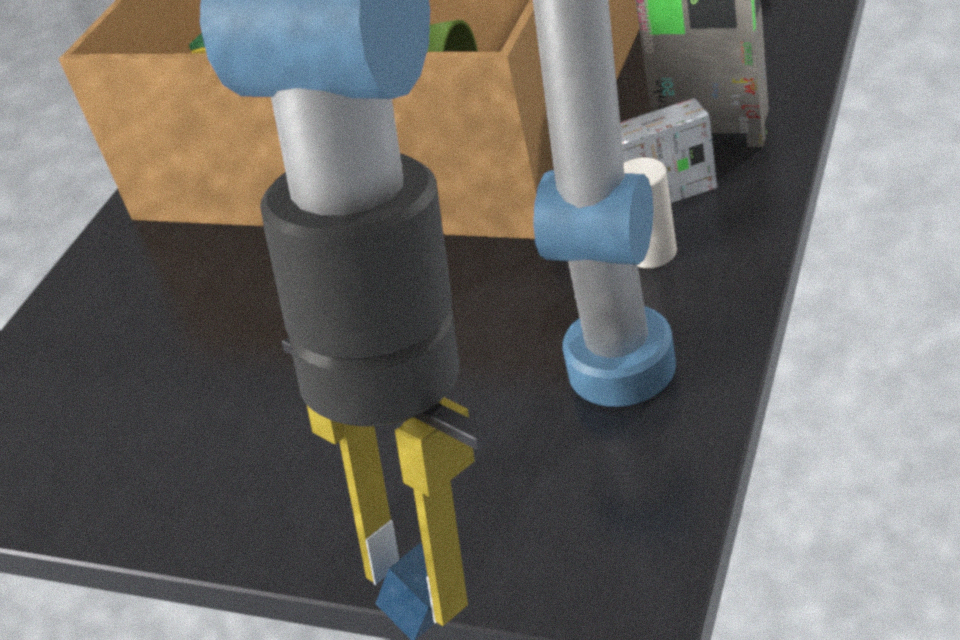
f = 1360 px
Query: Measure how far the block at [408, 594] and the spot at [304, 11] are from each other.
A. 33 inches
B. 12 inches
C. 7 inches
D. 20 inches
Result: B.
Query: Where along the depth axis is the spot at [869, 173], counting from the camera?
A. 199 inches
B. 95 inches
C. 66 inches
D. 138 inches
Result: B.
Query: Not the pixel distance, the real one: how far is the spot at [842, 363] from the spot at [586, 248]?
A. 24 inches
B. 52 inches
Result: B.
